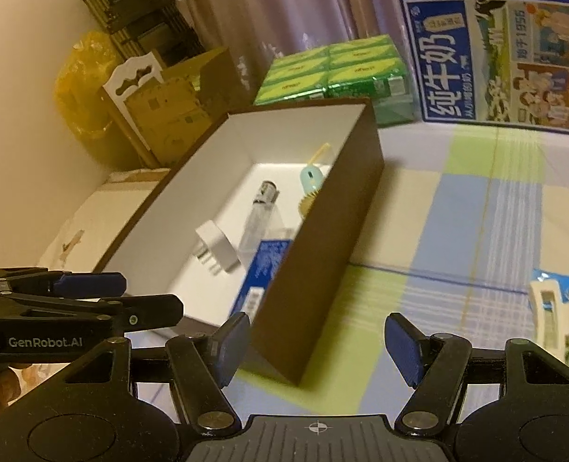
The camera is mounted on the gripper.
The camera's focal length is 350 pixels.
Operator: closer one? the spot at pixel 409,199 / the spot at pixel 293,2
Answer in a sentence.
Robot: In the depth comparison of the spot at pixel 409,199 and the spot at pixel 293,2, the closer one is the spot at pixel 409,199.
Operator: What distance is the spot at pixel 108,211 from the camera at? Answer in a sentence.
Robot: The image puts the spot at pixel 108,211 at a depth of 53.6 inches.
Operator: How far off is the spot at pixel 108,179 from whoever took this picture? Answer in a sentence.
Robot: From the lens, the spot at pixel 108,179 is about 62.9 inches away.
Operator: Give the depth of the spot at pixel 395,6 relative to the camera. Answer in a sentence.
Robot: Measured from the camera, the spot at pixel 395,6 is 46.0 inches away.
